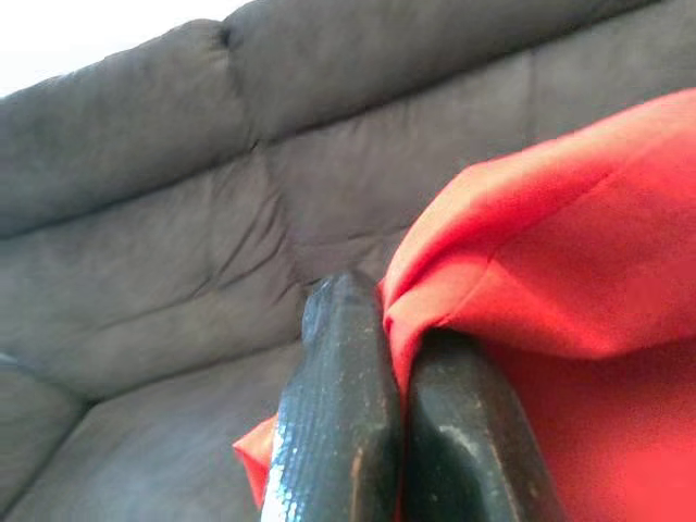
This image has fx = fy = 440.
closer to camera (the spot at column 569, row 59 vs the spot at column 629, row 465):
spot at column 629, row 465
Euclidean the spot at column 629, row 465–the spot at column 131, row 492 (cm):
62
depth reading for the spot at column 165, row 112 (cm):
66
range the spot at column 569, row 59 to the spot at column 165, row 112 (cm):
59
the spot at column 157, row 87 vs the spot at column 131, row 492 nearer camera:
spot at column 131, row 492
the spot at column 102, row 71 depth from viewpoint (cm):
66
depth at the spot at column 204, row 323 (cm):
74
